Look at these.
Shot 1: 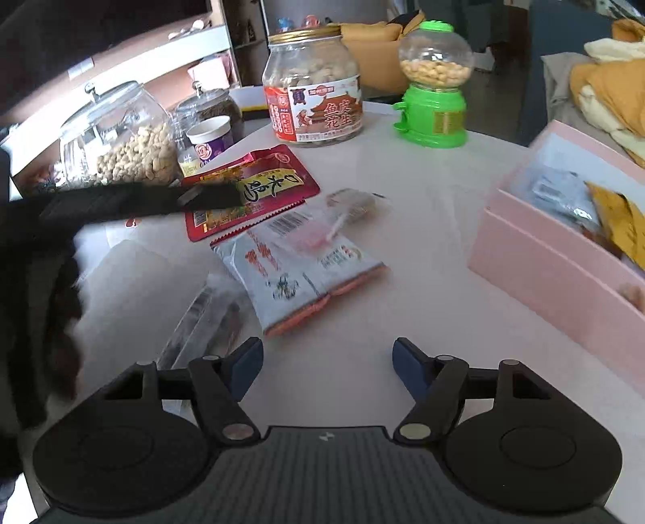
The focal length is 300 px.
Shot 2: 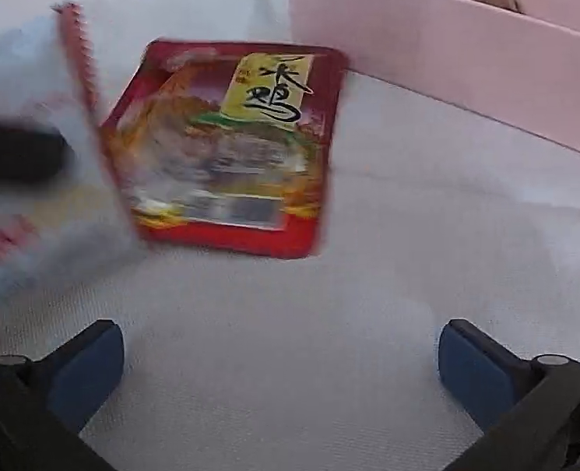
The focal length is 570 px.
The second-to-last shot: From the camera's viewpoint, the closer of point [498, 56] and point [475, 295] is point [475, 295].
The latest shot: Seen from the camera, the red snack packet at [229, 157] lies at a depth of 20.9 cm.
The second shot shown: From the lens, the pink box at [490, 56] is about 21.7 cm away.
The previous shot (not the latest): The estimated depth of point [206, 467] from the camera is 4.4 cm.
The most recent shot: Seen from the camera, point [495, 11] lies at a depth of 20.3 cm.
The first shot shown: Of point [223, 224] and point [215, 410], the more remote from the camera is point [223, 224].
